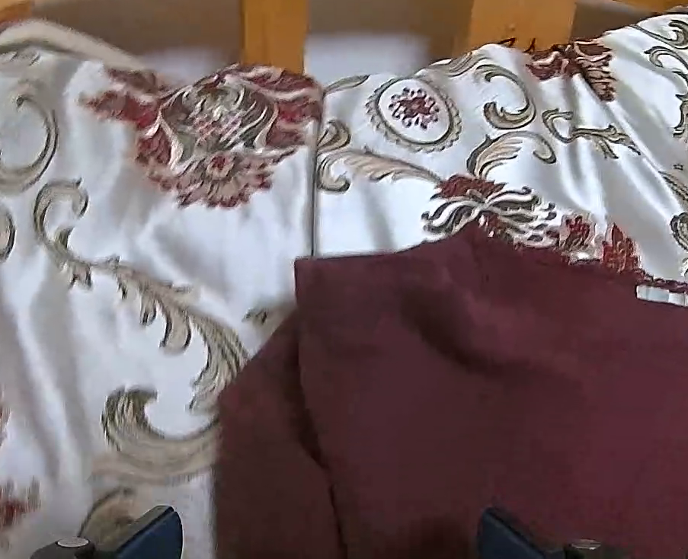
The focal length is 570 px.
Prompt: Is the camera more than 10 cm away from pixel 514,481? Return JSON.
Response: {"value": true}

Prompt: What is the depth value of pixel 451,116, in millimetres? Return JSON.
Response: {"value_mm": 379}

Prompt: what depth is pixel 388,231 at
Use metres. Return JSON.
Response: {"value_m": 0.291}

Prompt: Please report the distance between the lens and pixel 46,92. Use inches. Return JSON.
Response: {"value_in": 11.4}

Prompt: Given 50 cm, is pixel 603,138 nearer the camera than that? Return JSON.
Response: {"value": true}

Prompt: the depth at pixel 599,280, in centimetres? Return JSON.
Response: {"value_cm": 26.8}

